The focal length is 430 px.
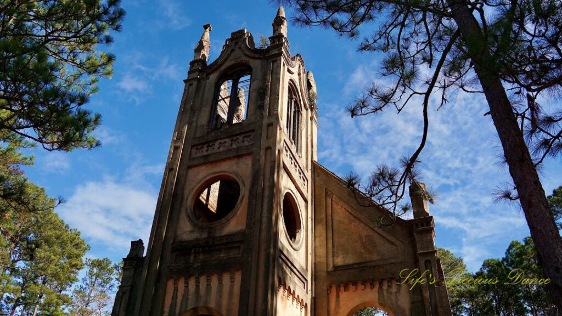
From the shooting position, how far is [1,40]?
26.1 feet

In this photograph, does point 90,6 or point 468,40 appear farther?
point 90,6

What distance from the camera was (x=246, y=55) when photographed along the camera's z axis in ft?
51.8

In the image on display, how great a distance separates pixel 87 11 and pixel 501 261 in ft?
84.4

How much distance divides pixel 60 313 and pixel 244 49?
789 inches

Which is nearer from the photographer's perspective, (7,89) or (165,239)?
(7,89)

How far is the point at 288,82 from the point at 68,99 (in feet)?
28.1

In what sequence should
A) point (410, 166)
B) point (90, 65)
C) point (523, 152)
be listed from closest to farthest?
point (523, 152)
point (410, 166)
point (90, 65)

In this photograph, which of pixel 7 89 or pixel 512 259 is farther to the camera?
pixel 512 259

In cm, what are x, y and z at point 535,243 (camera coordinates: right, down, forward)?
(302, 101, 505)

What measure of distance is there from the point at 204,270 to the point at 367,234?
17.3 ft

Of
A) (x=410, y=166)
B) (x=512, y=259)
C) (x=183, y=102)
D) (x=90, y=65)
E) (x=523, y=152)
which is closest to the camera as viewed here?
(x=523, y=152)

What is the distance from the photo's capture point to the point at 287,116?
49.8 ft

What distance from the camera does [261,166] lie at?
12.1m

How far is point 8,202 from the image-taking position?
969 cm

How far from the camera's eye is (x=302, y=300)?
39.1 ft

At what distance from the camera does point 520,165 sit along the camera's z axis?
562 cm

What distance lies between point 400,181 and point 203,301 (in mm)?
5542

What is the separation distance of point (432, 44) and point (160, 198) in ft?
28.6

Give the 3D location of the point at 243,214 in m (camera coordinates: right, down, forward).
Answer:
(-0.99, 1.52, 11.42)

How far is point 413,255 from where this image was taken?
1208 cm

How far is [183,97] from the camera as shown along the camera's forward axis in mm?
15664

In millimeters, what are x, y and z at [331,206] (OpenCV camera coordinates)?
(1729, 1635, 14500)
